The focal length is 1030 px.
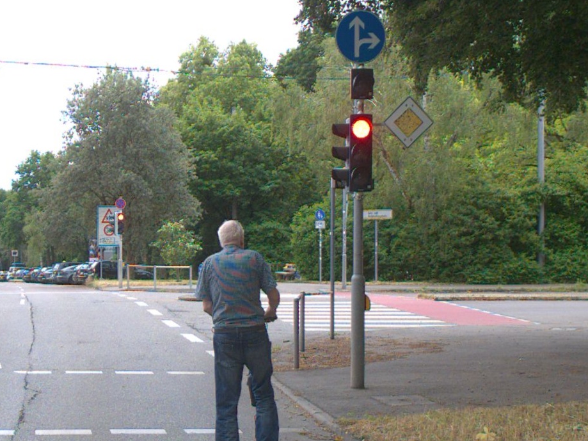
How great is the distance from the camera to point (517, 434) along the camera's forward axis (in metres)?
7.55

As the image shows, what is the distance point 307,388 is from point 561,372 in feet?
10.9

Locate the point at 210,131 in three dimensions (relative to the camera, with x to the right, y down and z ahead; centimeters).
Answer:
(-498, -505, 6185)

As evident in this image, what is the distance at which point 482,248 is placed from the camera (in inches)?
1721

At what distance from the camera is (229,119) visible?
62.8 metres

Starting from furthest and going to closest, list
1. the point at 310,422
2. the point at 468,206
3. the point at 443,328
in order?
the point at 468,206 > the point at 443,328 > the point at 310,422

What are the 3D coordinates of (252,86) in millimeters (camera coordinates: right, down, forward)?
(-3196, -9679, 79074)

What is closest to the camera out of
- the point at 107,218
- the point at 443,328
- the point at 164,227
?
the point at 443,328

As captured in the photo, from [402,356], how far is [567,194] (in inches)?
1189

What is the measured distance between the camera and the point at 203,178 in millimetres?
61258

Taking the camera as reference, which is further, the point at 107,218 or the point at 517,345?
the point at 107,218

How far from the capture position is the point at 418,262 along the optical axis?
44.4 metres

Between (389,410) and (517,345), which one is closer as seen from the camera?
(389,410)

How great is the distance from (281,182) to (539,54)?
4505 centimetres

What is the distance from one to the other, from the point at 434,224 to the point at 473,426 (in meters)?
36.6

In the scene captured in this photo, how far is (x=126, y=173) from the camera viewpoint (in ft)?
165

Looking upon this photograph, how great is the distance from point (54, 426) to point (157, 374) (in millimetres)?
4404

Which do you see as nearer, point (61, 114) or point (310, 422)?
point (310, 422)

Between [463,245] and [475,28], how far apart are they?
27.5 metres

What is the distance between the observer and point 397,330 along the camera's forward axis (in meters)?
22.1

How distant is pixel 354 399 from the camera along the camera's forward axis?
11.3 metres

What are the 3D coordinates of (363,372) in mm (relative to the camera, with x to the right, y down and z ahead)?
(928, 1952, 14092)

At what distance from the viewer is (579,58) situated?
1823cm
